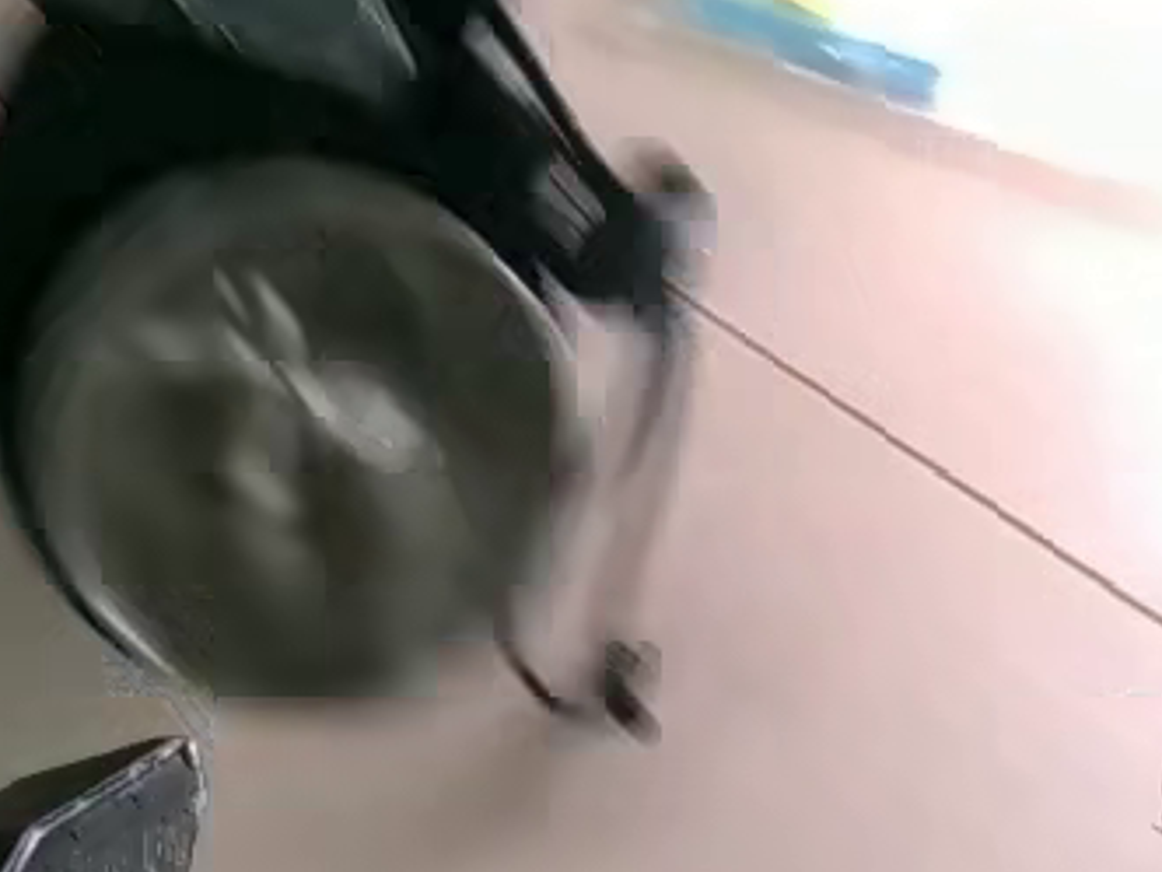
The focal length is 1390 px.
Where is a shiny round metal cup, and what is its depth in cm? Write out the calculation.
Position in the image: (292, 432)
Edges: (89, 618), (486, 248)
Apparent size = sqrt((486 - 89)^2 + (618 - 248)^2) = 543 px
Physical size ≈ 5.0 cm
Distance from the camera = focal length * physical size / apparent size = 1390 * 5.0 / 543 = 12.8 cm
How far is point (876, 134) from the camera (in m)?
0.355
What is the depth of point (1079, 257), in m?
0.333
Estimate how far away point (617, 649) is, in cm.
22.7
